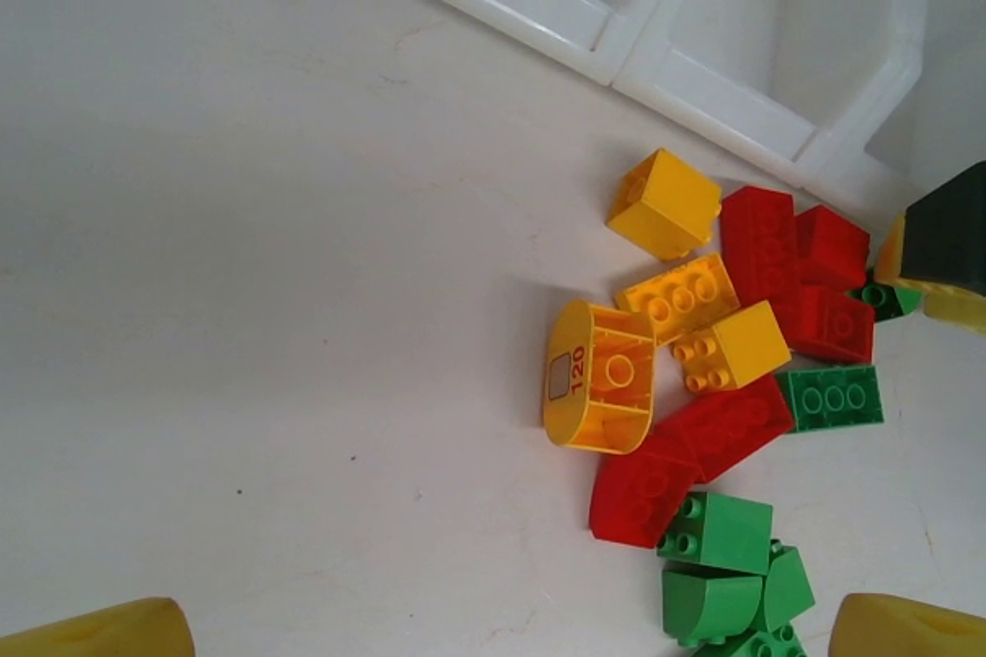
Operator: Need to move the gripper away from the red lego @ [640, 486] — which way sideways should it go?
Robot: left
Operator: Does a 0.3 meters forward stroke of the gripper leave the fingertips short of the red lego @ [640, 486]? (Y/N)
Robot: N
